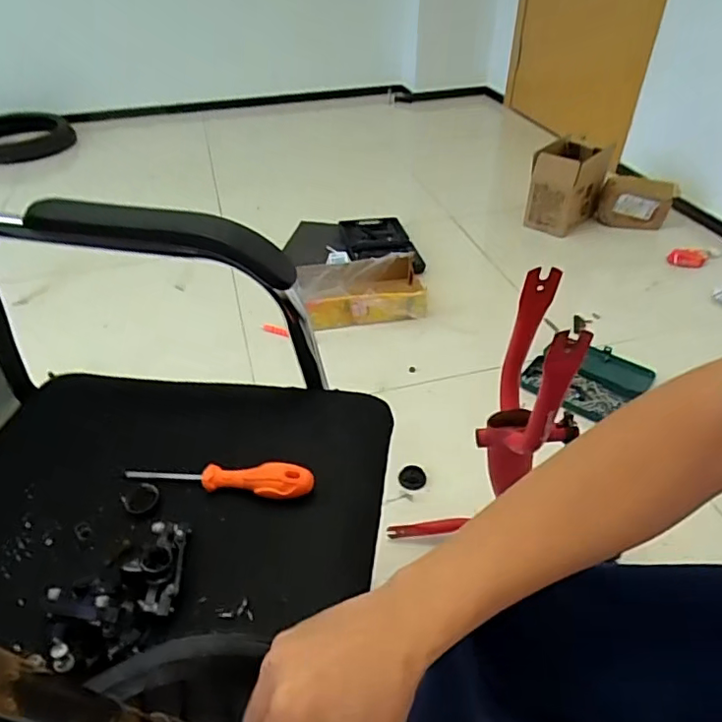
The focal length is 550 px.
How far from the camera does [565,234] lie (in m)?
1.803

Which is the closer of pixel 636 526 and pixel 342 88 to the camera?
pixel 636 526

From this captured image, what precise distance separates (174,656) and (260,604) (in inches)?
4.27

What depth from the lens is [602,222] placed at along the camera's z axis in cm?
183.8

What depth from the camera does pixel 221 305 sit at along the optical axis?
162.6 centimetres

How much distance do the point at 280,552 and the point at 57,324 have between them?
140.7cm

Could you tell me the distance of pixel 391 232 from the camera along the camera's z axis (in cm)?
177.7

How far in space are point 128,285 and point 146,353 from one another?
0.896 ft

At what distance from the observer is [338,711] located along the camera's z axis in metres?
0.295

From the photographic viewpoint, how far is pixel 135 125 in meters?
2.176

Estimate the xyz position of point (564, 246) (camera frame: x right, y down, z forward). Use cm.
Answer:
(63.7, -36.0, 173.5)

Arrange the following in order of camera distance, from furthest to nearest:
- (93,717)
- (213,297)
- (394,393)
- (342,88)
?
(342,88) > (213,297) > (394,393) > (93,717)

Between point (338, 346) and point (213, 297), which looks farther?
point (213, 297)

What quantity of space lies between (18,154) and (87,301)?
1101 mm

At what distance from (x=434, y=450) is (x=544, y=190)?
40.96 inches

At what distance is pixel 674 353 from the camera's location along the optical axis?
1.390 meters

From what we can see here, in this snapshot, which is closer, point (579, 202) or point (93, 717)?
point (93, 717)

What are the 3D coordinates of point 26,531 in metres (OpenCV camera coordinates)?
(-0.308, 0.157, 0.508)

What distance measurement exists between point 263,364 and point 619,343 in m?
0.995

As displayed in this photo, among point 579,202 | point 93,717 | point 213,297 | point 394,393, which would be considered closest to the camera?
point 93,717

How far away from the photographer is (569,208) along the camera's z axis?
1792 millimetres

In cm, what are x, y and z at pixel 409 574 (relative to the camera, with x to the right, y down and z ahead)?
(3.0, 13.1, 33.9)

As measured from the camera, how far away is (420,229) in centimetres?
165.9
